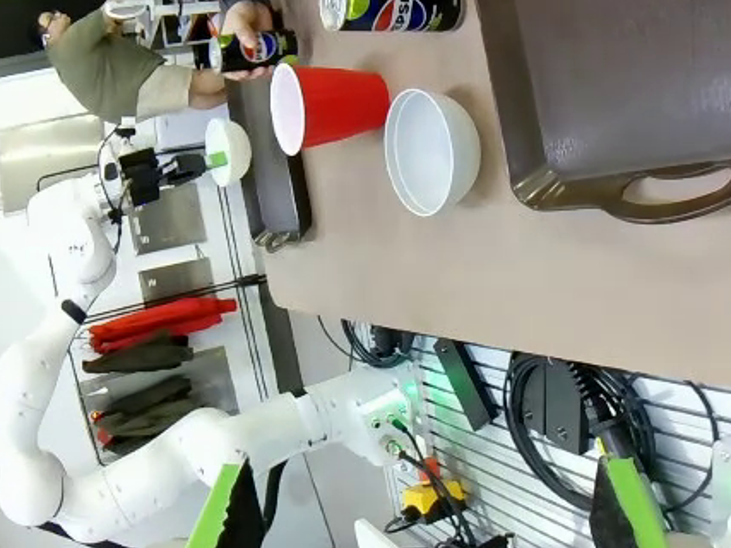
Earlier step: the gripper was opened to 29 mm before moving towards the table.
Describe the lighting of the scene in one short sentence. The scene is brightly lit, with some very bright white areas in the background.
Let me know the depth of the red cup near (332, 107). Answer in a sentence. The red cup near (332, 107) has a depth from the camera of 0.619 m.
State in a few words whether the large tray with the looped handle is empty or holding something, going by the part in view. Empty in the visible part
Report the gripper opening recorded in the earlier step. 29 mm
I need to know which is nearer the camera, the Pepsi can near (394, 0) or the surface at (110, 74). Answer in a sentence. Looking at the Pepsi can near (394, 0) and the surface at (110, 74), what sits nearer the lens is the Pepsi can near (394, 0).
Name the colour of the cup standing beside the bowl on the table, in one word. Red
